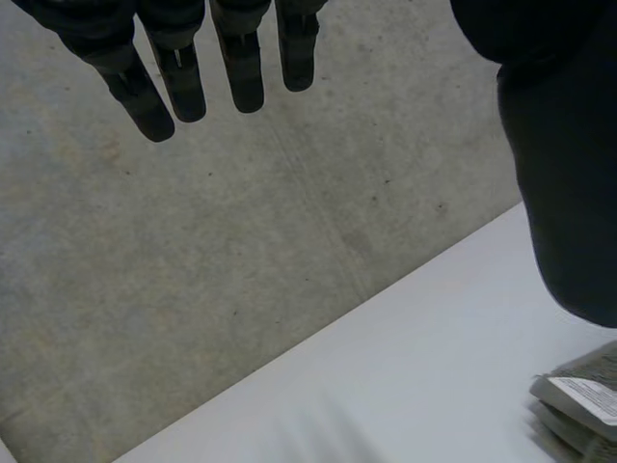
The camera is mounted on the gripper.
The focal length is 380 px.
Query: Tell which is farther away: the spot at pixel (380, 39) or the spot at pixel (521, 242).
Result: The more distant is the spot at pixel (380, 39).
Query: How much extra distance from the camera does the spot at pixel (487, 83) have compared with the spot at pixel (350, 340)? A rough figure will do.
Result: Depth difference is 181 mm.
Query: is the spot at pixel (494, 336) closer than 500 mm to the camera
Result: Yes
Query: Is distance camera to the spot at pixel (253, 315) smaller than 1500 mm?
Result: Yes
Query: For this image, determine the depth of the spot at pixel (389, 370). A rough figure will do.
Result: I'd say 436 mm.
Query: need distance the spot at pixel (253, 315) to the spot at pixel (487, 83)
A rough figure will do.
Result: Approximately 631 mm.
